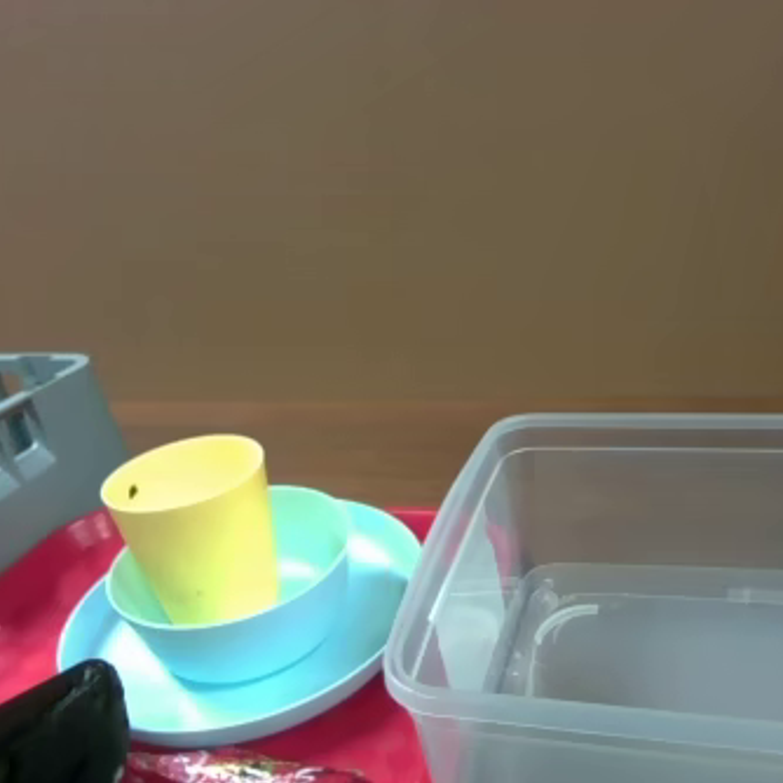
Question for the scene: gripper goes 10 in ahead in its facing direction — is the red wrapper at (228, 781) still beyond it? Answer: No
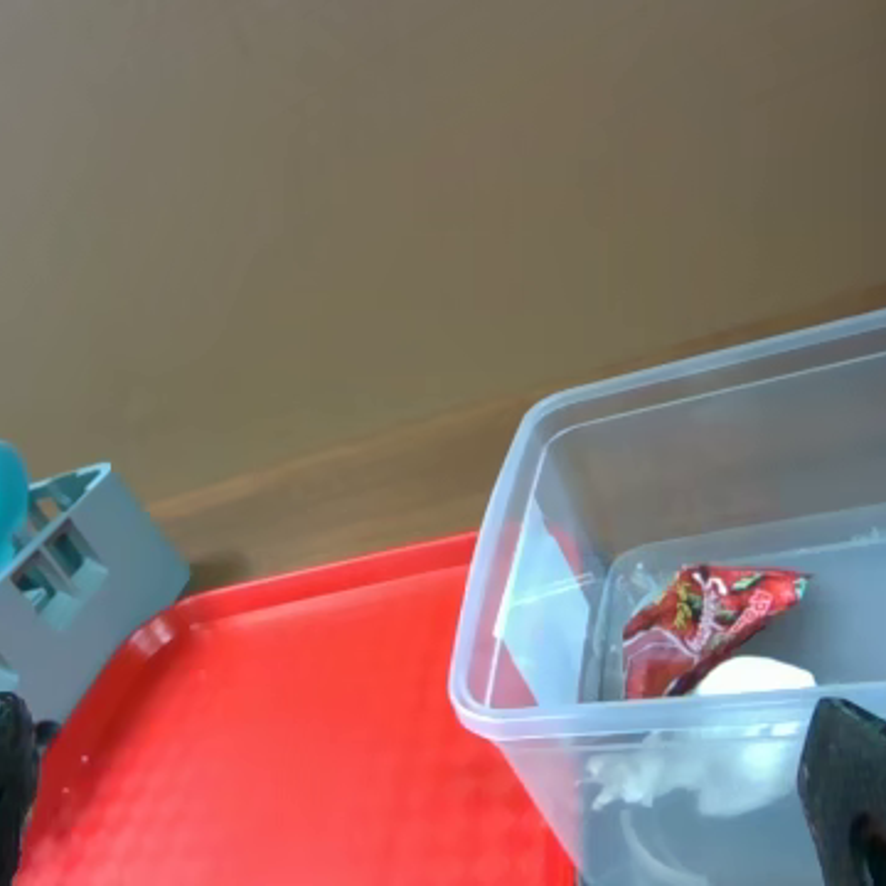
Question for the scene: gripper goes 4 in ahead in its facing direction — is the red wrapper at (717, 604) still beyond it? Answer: Yes
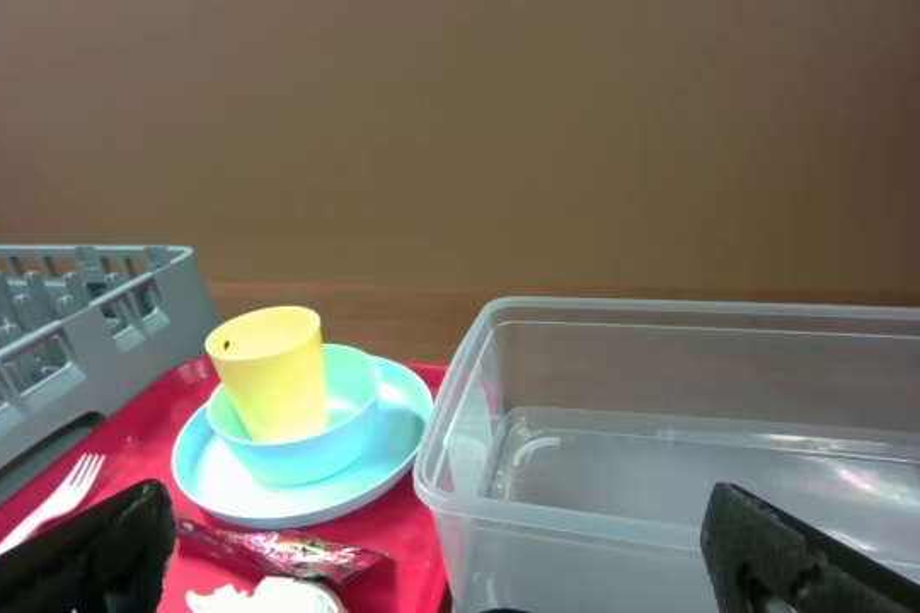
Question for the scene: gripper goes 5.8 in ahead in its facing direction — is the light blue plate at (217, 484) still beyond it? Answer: Yes
